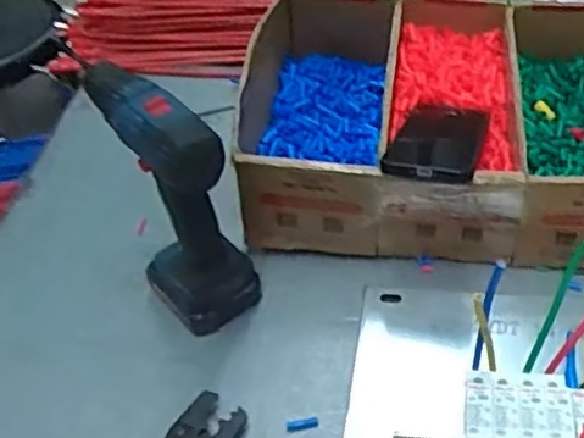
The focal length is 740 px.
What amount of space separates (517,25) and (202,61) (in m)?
0.432

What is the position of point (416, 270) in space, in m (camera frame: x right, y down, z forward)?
(0.118, 0.048, 0.688)

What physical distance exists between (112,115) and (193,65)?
1.438ft

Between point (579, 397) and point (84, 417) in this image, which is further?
point (84, 417)

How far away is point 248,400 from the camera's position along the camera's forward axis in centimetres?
60.9

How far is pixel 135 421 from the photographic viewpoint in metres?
0.614

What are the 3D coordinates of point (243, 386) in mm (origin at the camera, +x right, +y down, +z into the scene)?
(-38, 136, 621)

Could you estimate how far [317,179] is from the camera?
2.100 feet

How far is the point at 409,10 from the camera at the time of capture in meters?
0.847

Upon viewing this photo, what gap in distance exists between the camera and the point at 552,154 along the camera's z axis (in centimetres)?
73.3

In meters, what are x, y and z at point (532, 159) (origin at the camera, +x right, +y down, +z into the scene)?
(0.245, -0.061, 0.728)

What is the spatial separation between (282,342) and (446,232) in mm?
178

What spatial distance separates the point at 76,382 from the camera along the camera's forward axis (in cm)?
63.2

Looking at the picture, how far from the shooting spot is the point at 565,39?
2.693 ft

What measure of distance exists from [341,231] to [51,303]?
26.3 centimetres

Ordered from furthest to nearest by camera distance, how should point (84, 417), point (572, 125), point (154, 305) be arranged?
point (572, 125) > point (154, 305) > point (84, 417)

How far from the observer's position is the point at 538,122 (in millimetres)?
761

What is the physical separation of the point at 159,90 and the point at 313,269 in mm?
222

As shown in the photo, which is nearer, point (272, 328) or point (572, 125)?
point (272, 328)

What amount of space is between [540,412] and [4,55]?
133.2 cm

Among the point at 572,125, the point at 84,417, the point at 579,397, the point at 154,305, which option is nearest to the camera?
the point at 579,397

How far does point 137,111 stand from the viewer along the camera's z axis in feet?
1.836
